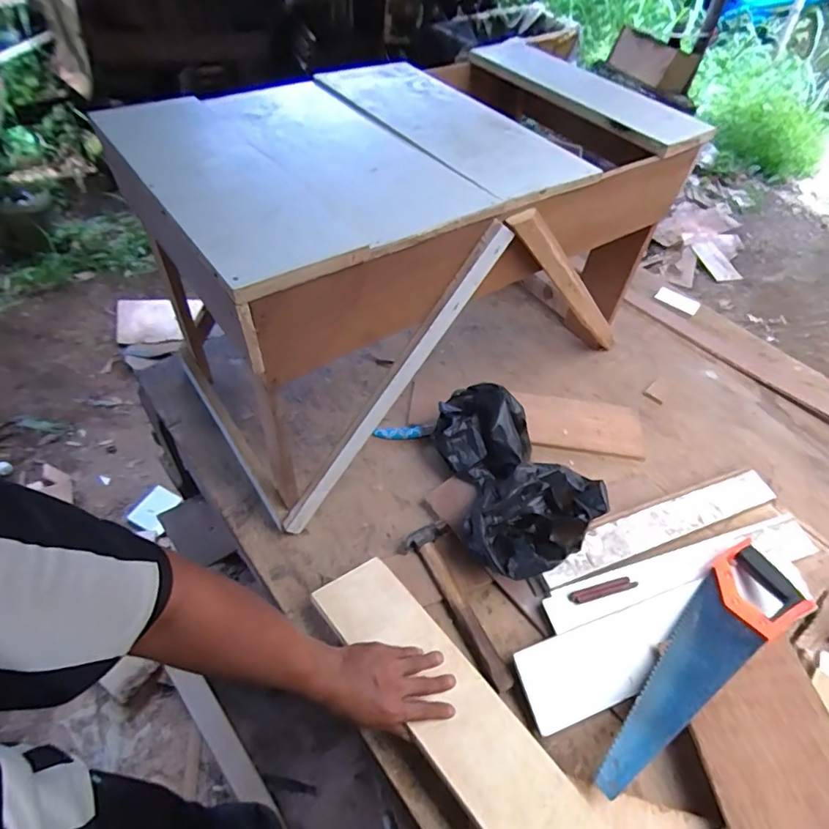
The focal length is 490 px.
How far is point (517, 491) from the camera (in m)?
0.697
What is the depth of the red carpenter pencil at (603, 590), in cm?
73.7
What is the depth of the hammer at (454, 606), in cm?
73.5
